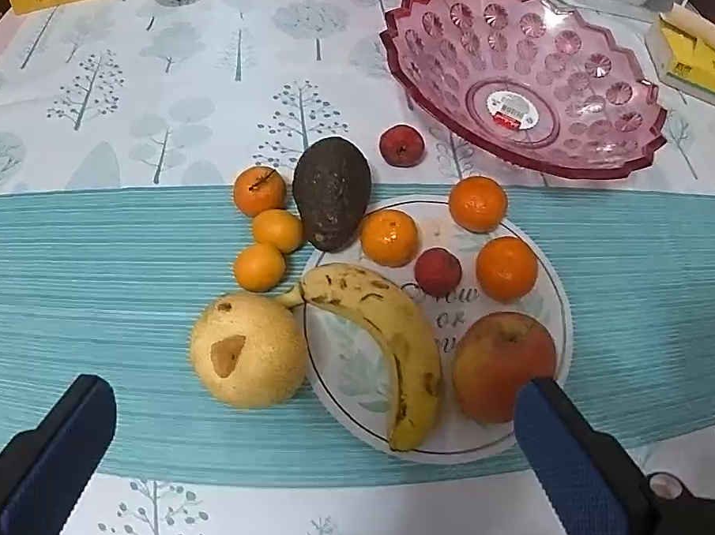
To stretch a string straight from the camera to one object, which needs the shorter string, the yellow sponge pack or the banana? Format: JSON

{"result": "the banana"}

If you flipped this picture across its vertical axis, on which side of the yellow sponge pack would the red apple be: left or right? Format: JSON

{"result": "right"}

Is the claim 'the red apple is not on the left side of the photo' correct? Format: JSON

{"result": "yes"}

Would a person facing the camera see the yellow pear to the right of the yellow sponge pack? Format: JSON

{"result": "yes"}

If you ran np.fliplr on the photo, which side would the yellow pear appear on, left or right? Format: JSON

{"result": "right"}

